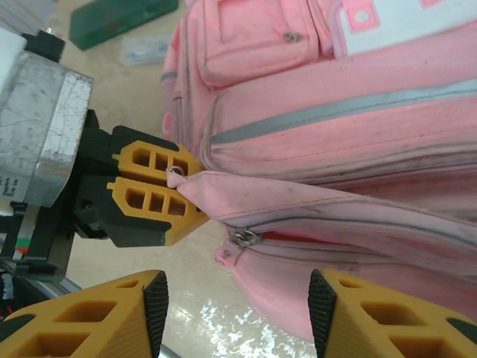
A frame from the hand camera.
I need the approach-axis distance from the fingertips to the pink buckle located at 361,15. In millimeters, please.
235 millimeters.
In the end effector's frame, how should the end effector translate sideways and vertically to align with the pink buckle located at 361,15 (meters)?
0.110 meters right, 0.091 meters up.
